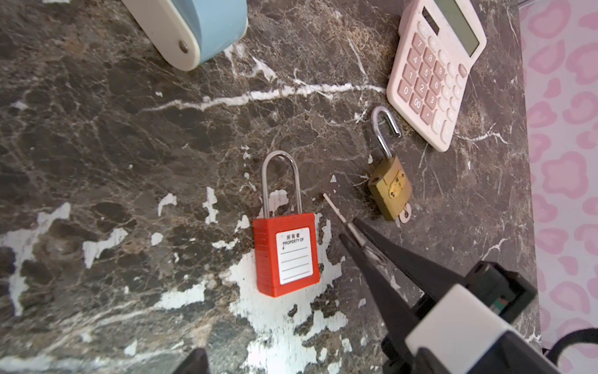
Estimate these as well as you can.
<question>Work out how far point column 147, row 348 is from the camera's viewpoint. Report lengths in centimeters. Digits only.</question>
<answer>15.4</answer>
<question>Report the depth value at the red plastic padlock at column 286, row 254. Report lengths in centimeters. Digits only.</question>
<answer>18.7</answer>
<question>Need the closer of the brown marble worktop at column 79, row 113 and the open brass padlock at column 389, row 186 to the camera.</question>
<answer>brown marble worktop</answer>
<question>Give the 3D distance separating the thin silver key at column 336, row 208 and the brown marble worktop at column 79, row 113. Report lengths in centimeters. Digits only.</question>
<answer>17.2</answer>
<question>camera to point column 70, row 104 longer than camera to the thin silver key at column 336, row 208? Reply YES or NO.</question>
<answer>NO</answer>
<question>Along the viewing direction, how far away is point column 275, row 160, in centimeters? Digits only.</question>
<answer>21.1</answer>
